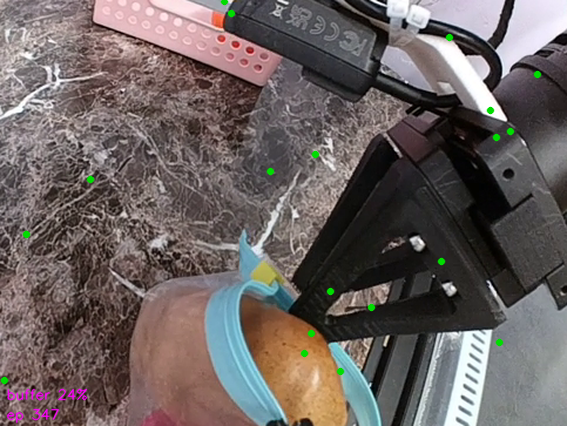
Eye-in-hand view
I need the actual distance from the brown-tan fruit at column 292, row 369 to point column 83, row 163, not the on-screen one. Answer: 225 mm
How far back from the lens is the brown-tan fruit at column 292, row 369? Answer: 112 mm
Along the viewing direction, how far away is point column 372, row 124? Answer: 448 mm
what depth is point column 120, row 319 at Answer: 220 mm
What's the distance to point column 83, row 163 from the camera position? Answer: 263 mm
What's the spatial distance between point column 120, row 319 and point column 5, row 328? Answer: 71 mm
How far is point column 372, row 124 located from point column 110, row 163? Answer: 294 mm
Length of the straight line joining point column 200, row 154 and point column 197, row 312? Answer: 216 mm
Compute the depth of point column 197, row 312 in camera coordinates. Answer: 116 mm
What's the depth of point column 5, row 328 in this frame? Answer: 184 mm
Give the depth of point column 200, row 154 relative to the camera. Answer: 314 mm
